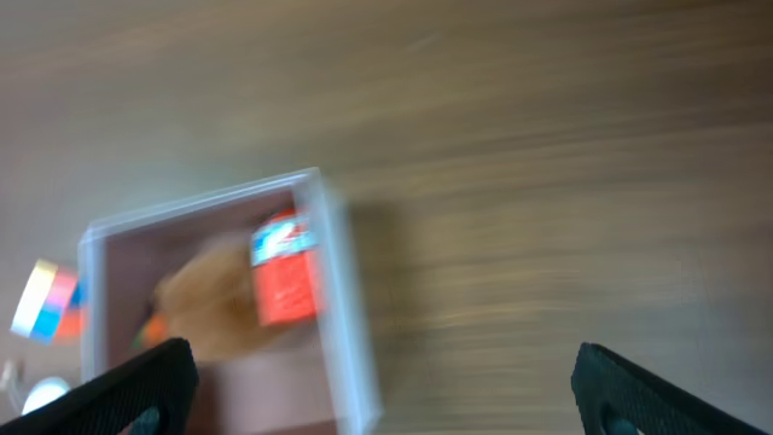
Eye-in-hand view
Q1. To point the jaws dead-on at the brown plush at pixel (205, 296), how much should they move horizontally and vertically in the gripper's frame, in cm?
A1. 13.6 to the left, then 10.8 down

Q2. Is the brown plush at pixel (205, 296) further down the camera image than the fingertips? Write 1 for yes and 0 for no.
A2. 0

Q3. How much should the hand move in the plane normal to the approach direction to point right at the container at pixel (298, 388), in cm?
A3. 7.6 to the left, then 21.4 down

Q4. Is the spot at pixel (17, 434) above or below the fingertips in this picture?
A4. below

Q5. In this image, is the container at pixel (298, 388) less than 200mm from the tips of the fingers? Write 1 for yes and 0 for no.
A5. 0

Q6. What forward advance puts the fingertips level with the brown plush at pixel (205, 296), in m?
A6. 0.172

